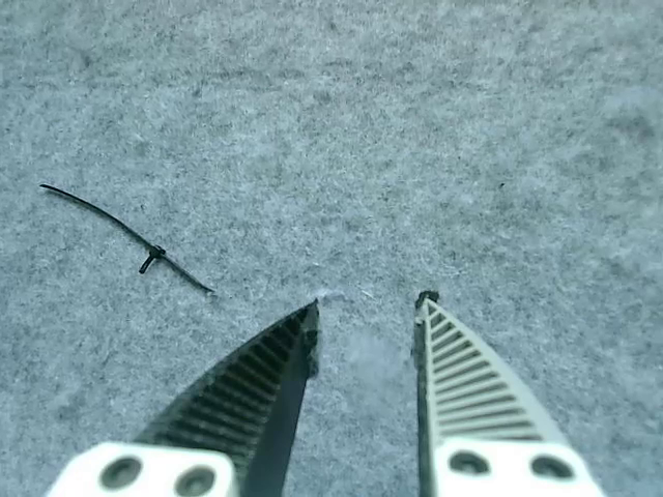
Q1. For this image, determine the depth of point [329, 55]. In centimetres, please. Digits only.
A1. 20

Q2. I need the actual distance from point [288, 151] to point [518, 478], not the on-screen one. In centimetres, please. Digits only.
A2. 16

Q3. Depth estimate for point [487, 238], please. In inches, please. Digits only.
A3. 7

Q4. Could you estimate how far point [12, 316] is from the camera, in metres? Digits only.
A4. 0.22

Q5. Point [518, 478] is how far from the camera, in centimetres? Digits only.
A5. 7

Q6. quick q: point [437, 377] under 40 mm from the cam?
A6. No.

